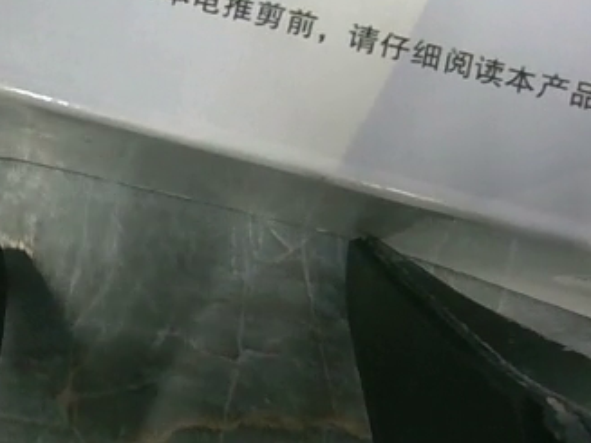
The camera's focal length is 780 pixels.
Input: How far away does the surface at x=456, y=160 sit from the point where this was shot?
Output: About 9 centimetres.
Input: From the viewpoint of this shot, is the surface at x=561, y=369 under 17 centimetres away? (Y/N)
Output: Y.
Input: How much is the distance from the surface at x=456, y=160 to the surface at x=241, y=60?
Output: About 3 centimetres.
